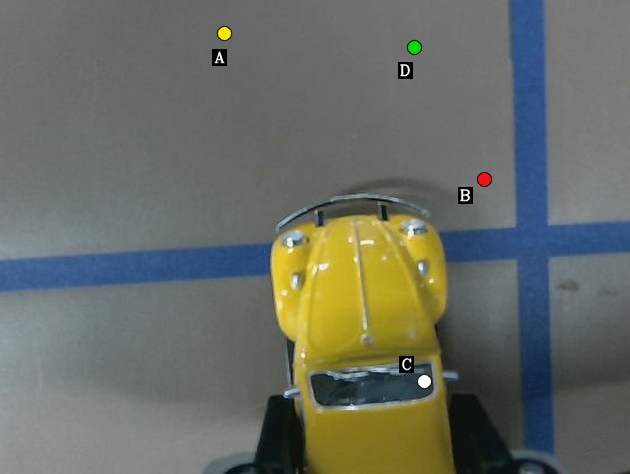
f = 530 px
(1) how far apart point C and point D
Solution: 0.099 meters
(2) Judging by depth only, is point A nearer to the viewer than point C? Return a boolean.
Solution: false
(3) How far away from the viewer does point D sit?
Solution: 0.162 meters
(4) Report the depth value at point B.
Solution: 0.165 meters
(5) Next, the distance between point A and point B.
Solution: 0.092 meters
